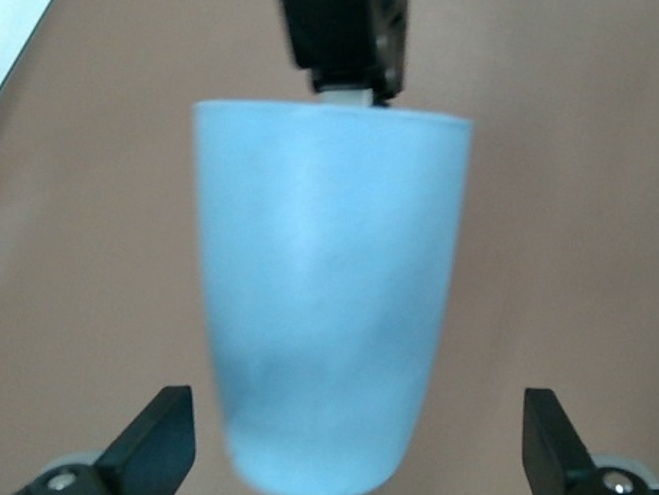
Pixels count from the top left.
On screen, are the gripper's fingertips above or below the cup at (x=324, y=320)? Below.
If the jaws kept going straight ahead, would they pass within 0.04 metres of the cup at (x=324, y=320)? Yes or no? Yes.
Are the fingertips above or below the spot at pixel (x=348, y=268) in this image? Below.
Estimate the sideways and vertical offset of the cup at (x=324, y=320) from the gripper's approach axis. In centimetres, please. Left 1.2 centimetres; up 2.5 centimetres.
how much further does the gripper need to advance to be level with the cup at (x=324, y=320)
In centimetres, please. 2.0 centimetres.
